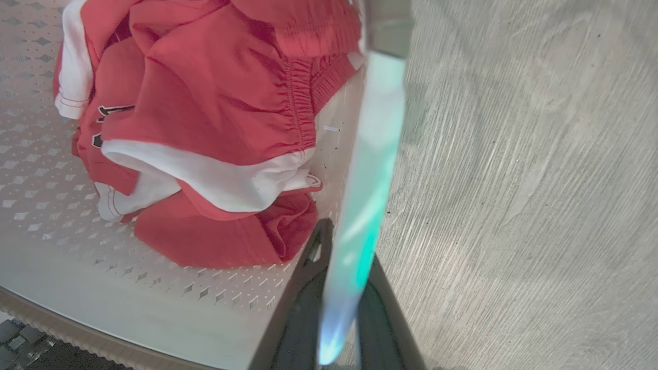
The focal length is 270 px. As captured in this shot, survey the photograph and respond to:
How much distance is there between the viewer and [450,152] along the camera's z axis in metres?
0.212

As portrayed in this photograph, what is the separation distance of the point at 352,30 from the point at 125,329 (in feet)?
0.633

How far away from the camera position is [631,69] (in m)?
0.162

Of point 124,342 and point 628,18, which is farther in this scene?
point 628,18

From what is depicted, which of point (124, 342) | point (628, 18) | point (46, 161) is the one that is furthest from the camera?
point (46, 161)

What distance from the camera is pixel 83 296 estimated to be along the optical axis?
0.148m

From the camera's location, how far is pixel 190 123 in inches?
5.57

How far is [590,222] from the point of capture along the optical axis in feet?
0.662

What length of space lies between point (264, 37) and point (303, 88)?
33 millimetres

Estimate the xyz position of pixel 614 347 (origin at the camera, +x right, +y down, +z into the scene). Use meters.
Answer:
(0.271, 0.155, 0.235)

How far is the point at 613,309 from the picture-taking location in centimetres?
22.1

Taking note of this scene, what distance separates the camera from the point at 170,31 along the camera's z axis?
0.483ft

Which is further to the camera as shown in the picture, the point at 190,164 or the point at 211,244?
the point at 211,244

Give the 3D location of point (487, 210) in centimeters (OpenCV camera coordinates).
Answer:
(13.2, 2.1, 22.0)

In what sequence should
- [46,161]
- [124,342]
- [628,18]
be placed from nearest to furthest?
[124,342] < [628,18] < [46,161]

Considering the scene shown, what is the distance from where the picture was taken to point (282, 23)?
0.437 feet

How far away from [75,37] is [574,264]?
0.398 m

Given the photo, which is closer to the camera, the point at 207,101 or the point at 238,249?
the point at 207,101

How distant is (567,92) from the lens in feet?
0.580

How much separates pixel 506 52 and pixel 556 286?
0.203 meters

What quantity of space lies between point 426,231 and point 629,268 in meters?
0.167

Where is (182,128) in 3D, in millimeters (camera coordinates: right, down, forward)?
(-75, -29, 138)

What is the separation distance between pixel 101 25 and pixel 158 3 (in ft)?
0.137
